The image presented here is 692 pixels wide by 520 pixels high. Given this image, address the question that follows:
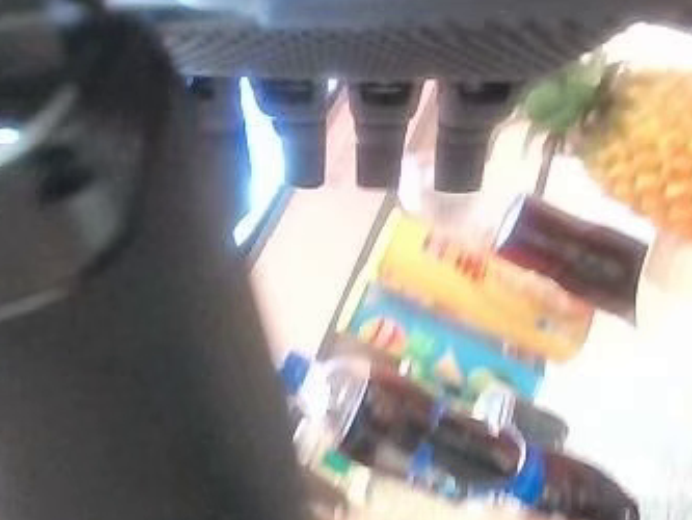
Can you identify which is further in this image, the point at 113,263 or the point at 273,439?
the point at 273,439

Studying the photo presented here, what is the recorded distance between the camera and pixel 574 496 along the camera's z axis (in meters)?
0.389

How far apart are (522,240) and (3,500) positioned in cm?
44.9

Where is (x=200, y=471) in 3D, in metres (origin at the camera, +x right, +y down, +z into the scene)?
(-0.016, 0.024, 0.072)

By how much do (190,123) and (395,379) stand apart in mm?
355

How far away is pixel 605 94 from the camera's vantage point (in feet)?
1.175

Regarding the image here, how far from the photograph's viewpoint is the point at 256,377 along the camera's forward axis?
0.244ft

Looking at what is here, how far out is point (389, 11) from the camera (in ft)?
0.184

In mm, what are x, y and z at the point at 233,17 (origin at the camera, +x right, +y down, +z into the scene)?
(-11, -23, 58)

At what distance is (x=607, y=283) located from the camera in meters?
0.469

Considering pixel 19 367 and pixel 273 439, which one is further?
pixel 273 439

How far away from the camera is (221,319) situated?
0.067 m

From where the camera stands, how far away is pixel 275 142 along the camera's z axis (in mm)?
139

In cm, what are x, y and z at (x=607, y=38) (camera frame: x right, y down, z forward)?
(2.6, -2.2, 6.2)

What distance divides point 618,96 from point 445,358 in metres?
0.317

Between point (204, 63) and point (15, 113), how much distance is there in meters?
0.025

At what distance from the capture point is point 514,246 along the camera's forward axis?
1.583ft

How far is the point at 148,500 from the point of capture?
7.0 cm

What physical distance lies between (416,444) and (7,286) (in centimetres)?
35.9

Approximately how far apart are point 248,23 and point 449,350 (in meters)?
0.566
